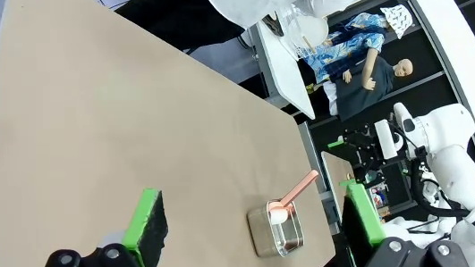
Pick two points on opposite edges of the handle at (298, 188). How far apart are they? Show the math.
Real size ≈ 10.7 cm
Edges: (282, 204), (316, 171)
Size in pixels = sqrt((316 - 282)^2 + (204 - 171)^2) = 47 px
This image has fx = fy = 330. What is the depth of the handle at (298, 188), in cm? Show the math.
Distance from the camera = focal length * real size / size in pixels = 330 * 10.7 / 47 = 75.1 cm
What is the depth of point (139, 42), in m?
0.57
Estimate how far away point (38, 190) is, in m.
0.29
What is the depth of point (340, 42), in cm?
215.3
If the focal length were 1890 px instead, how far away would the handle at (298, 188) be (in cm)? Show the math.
Distance from the camera = focal length * real size / size in pixels = 1890 * 10.7 / 47 = 430.3 cm
